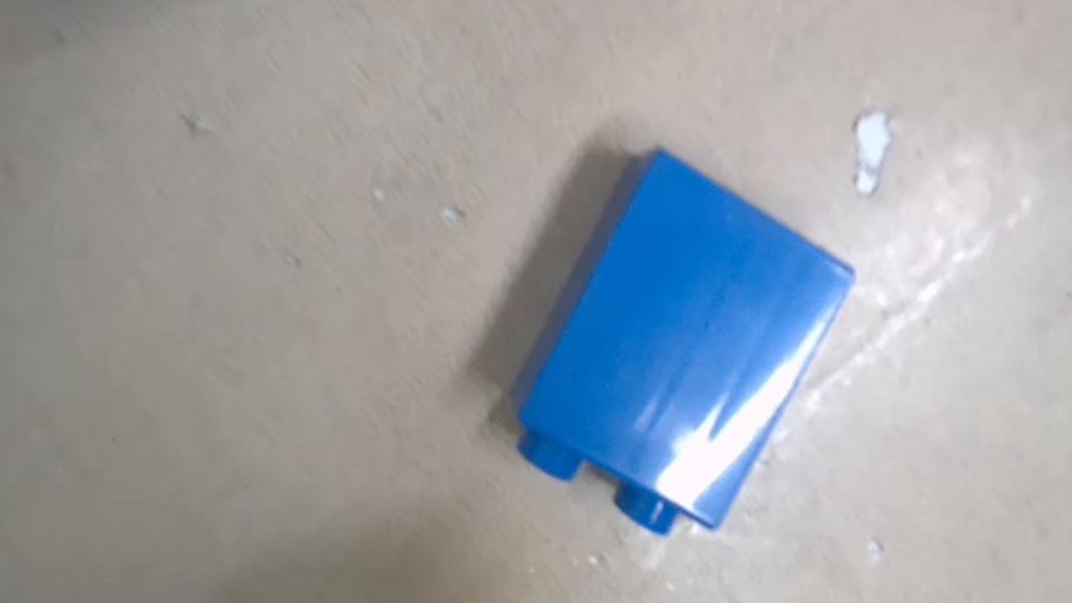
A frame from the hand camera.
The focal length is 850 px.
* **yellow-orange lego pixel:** not found
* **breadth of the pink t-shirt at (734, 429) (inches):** not in view
